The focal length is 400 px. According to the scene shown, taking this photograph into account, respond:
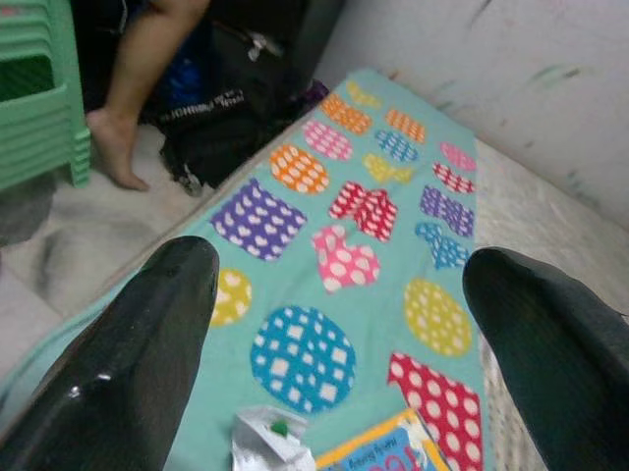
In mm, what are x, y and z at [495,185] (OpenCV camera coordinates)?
(506, -141, 1129)

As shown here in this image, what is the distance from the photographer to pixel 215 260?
10.1cm

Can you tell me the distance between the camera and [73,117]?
85.8 centimetres

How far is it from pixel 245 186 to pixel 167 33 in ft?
1.62

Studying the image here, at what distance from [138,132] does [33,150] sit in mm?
421

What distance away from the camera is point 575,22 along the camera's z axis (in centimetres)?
116.8

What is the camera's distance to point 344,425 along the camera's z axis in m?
0.42

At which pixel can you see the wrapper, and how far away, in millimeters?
[267, 440], 341 millimeters

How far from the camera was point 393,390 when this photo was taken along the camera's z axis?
0.48 metres

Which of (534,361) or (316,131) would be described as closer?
(534,361)

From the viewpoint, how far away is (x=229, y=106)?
1170 mm

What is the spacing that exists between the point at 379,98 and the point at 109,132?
73.3 cm

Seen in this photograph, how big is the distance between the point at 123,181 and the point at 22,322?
411mm

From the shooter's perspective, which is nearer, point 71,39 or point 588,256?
point 71,39

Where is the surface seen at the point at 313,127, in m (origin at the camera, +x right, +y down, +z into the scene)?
(-0.009, -0.235, 0.862)

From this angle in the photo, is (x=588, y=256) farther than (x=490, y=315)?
Yes

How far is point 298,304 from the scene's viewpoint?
1.667 feet

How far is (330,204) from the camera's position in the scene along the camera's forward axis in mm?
694
